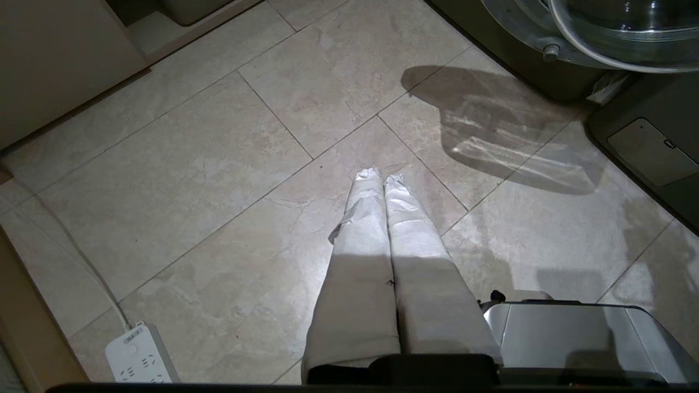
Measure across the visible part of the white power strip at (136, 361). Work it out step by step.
Real size ≈ 10.8 cm
Edge pixels: (112, 372), (165, 349)
Size in pixels = √((165 − 112)² + (372 − 349)²) = 58 px
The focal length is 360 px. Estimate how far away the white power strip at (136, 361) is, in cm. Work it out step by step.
Distance from the camera = focal length × real size / size in pixels = 360 × 10.8 / 58 = 67.0 cm
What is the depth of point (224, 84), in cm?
92.2
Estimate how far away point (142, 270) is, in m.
0.773
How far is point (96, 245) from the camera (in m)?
0.787
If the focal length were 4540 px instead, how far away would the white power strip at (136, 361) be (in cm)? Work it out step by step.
Distance from the camera = focal length × real size / size in pixels = 4540 × 10.8 / 58 = 845.4 cm
